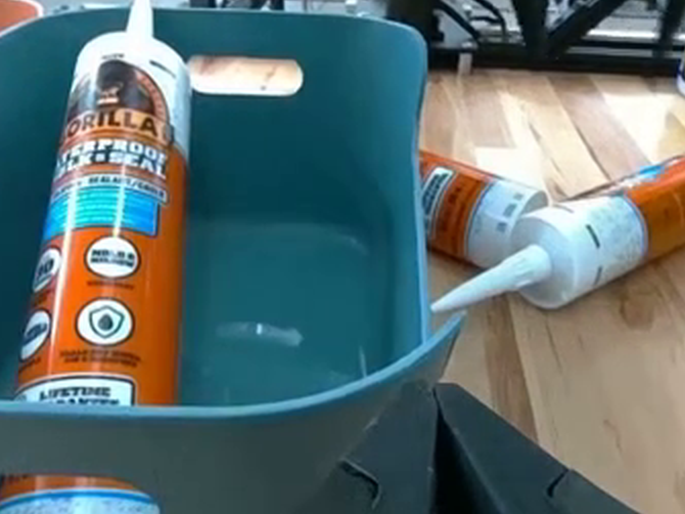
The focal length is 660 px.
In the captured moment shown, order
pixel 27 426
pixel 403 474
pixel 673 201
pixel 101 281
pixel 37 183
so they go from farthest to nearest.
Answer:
1. pixel 673 201
2. pixel 37 183
3. pixel 101 281
4. pixel 27 426
5. pixel 403 474

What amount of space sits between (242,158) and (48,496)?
0.25 meters

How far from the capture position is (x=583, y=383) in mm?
301

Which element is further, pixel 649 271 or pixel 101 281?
pixel 649 271

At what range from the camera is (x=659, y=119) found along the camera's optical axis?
0.59 meters

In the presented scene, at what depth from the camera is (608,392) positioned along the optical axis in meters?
0.30

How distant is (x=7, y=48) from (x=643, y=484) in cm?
32.3

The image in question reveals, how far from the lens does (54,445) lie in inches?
5.03

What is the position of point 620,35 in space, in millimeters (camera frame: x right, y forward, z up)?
(314, 739, 248)

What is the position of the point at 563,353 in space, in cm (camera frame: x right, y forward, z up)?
(11.0, 32.0, -4.8)

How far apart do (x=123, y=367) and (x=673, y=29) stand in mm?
318

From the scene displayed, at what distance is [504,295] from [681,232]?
0.12 m

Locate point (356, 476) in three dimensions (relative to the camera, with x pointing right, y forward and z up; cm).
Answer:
(0.2, 7.1, -2.4)

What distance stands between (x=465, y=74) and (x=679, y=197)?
1.176 ft

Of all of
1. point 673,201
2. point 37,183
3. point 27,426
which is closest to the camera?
point 27,426

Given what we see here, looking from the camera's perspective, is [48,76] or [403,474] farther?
[48,76]

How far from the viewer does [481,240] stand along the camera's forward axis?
365 millimetres

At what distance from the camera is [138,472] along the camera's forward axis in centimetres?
13.3

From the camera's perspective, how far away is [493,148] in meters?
0.53

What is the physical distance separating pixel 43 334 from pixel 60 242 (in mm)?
36

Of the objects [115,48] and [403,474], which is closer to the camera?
[403,474]

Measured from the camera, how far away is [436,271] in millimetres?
383

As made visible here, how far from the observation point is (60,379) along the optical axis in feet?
0.66
